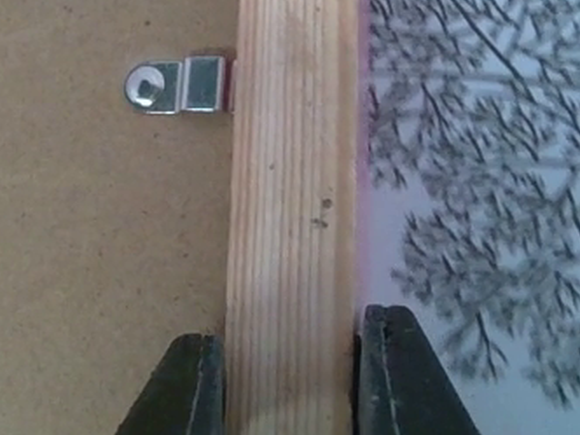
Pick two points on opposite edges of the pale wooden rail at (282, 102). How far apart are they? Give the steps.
Actual size: about 1.5 cm
Opposite edges: (234, 101), (357, 104)
Size in the image = sqrt((357 - 234)^2 + (104 - 101)^2) = 123 px
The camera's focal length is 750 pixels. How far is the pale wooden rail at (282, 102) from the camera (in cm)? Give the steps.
Distance = focal length * actual size / size in the image = 750 * 1.5 / 123 = 9.1 cm
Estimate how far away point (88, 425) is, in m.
0.109
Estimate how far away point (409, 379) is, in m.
0.077
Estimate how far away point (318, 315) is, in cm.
8.7
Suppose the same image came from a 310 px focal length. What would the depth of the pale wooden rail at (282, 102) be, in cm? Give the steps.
Distance = focal length * actual size / size in the image = 310 * 1.5 / 123 = 3.8 cm
